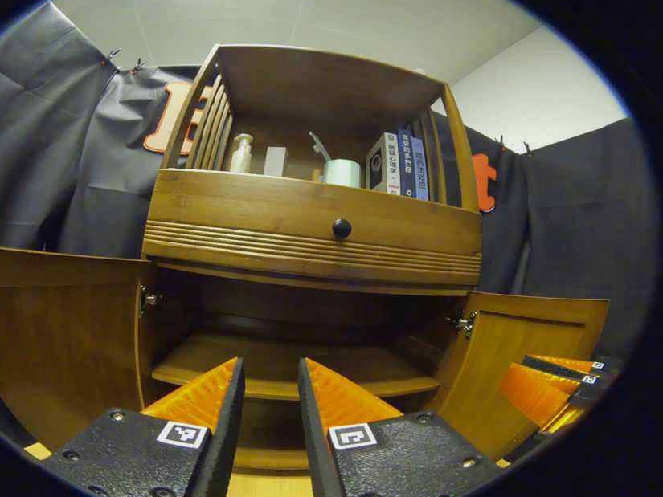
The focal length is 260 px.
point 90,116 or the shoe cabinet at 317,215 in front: shoe cabinet at 317,215
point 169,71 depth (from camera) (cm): 60
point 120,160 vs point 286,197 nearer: point 286,197
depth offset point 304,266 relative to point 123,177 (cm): -18
